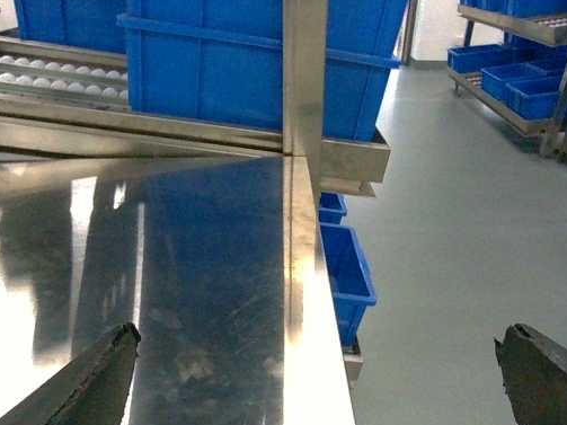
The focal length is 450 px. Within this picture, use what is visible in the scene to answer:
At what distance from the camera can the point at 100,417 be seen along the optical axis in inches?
3.32

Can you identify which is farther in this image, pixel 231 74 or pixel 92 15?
pixel 92 15

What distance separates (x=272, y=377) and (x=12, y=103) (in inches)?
27.33

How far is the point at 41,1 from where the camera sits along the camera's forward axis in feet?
3.774

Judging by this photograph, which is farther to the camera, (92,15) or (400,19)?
(92,15)

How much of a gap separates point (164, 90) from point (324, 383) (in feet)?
2.088

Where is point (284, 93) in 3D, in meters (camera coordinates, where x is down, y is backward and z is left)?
(-0.187, -0.716, -0.001)

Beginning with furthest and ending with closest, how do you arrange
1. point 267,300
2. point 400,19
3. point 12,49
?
1. point 12,49
2. point 400,19
3. point 267,300

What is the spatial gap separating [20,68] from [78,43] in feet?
0.685

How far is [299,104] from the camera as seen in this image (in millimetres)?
720

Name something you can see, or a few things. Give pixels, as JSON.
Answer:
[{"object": "grey floor", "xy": [448, 238]}]

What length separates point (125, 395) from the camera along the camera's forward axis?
0.096 meters

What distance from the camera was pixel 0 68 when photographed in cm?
103.2

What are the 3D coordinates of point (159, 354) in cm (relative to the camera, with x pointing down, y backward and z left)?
(11.7, -36.3, 10.2)

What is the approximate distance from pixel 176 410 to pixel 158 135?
0.571m

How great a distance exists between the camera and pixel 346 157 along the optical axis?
826mm

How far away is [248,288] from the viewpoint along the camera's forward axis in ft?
1.462

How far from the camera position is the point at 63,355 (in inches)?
14.17
